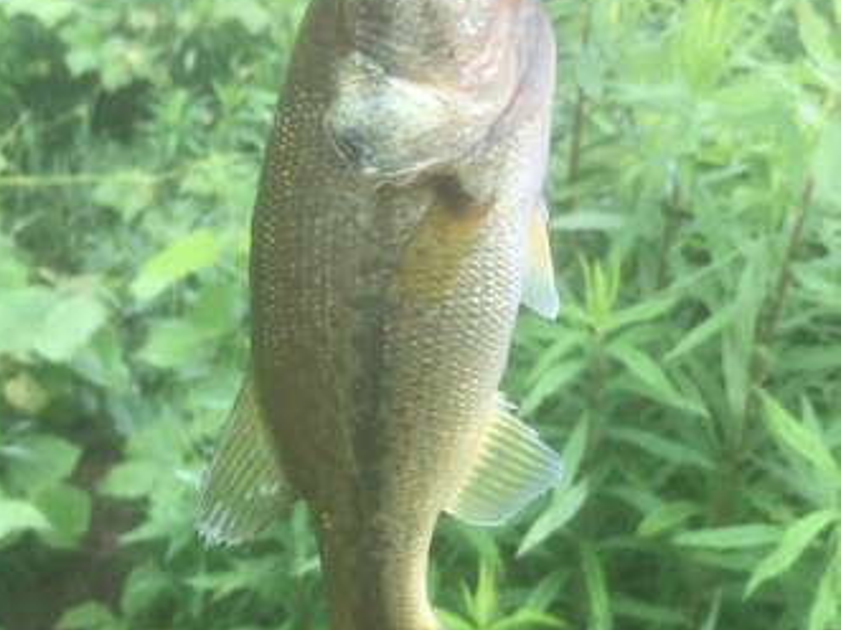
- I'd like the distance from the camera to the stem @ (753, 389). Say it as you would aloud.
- Five hundred fifty-one millimetres.
